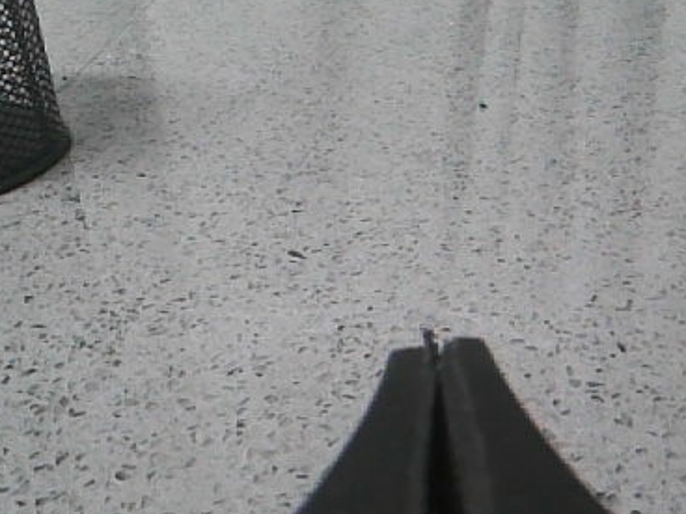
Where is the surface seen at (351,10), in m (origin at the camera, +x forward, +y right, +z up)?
(0.464, 0.004, 0.127)

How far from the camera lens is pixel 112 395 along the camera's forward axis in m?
0.233

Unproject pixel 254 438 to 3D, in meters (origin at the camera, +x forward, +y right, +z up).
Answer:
(0.217, -0.020, -0.041)

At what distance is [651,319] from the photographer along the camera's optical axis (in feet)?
0.783

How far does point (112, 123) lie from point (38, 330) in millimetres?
130

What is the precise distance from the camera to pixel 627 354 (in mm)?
229

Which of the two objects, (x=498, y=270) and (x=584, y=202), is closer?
(x=498, y=270)

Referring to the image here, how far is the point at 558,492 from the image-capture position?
7.9 centimetres

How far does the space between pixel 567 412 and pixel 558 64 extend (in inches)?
8.53

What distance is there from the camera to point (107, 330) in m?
0.255

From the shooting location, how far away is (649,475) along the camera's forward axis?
197 mm

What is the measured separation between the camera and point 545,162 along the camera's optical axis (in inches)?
12.36

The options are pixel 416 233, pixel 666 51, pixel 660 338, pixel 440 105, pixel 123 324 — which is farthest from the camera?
pixel 666 51

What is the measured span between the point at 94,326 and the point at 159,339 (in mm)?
20

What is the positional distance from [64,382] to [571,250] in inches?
5.61

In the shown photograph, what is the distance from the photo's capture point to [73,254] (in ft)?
0.946

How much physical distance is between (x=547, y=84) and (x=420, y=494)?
1.029ft

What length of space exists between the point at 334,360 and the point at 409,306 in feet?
0.093

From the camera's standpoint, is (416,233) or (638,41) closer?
(416,233)

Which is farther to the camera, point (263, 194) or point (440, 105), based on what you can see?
point (440, 105)

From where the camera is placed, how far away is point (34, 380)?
241mm

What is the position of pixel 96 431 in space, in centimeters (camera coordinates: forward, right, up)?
(22.4, -5.6, -3.9)

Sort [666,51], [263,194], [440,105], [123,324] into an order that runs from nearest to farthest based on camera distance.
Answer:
[123,324] < [263,194] < [440,105] < [666,51]
